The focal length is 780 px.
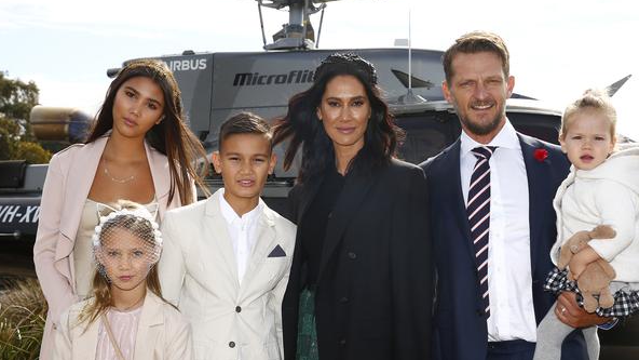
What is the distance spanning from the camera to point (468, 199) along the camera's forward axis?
2933mm

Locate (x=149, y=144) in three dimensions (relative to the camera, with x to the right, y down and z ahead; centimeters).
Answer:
(-80, -17, 367)

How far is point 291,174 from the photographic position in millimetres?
6006

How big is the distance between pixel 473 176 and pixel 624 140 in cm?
233

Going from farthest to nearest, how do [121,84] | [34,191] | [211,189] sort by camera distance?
[34,191] → [211,189] → [121,84]

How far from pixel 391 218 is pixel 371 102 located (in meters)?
0.53

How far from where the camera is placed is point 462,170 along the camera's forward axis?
304 cm

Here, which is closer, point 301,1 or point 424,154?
point 424,154

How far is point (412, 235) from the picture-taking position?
287 centimetres

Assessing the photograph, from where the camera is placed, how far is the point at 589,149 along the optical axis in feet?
9.04

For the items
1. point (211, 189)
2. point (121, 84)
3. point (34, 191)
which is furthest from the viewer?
point (34, 191)

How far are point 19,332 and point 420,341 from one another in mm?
3516

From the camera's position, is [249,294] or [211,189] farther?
[211,189]

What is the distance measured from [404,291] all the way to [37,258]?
61.9 inches

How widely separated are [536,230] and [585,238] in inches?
7.1

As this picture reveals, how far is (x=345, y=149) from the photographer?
10.2ft

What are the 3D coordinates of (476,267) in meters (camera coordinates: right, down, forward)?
(0.57, 0.32, 2.81)

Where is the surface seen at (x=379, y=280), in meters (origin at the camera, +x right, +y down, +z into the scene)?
(0.22, 0.37, 2.86)

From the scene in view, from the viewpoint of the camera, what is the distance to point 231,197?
3188mm

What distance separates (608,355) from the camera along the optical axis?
182 inches

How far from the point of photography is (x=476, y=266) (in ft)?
9.23

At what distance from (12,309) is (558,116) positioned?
4684 mm

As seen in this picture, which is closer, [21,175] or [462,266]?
[462,266]
